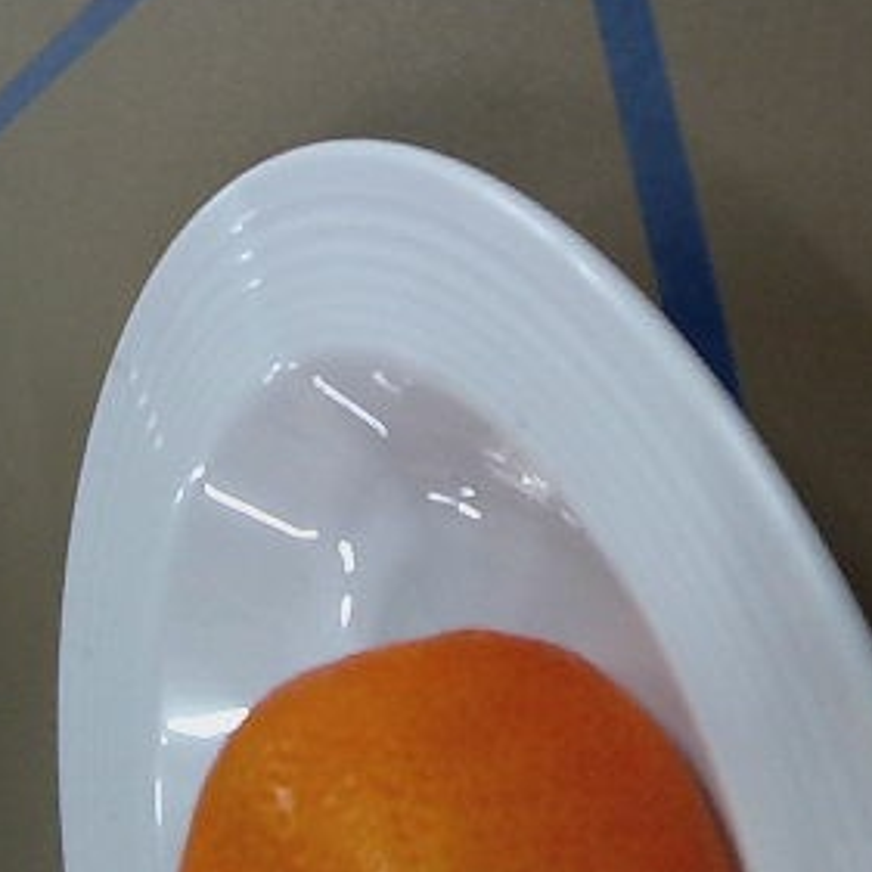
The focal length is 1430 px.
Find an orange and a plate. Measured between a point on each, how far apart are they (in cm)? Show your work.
Orange: pixel (451, 814), depth ≈ 15.4 cm
Plate: pixel (398, 411), depth ≈ 20.9 cm
Difference across the image ≈ 3.7 cm
Depth difference = 20.9 - 15.4 = 5.5 cm
Distance = √(difference across the image² + depth difference²) = √(3.7² + 5.5²) = 6.6 cm
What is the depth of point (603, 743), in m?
0.161
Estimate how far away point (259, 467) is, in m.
0.234
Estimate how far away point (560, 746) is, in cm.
16.0
